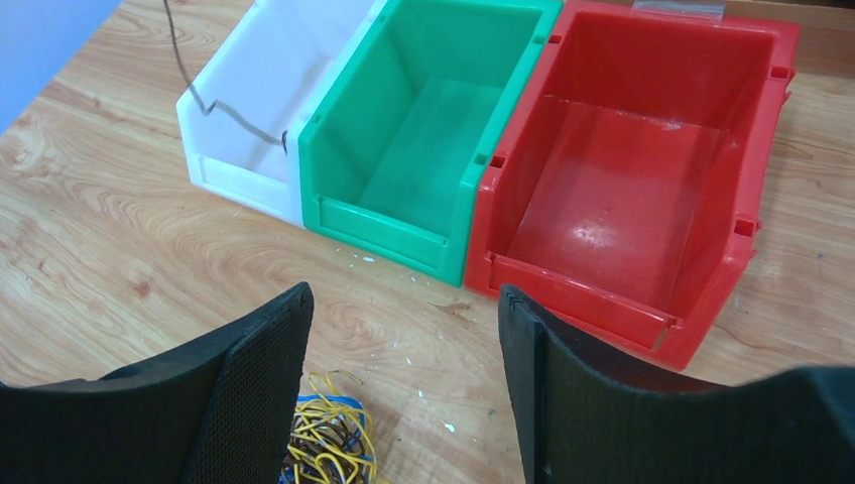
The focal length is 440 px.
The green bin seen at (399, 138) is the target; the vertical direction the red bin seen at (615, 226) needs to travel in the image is up.
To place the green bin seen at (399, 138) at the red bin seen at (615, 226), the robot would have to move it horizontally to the right in the image.
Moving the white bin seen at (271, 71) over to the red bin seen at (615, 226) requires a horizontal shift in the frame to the right.
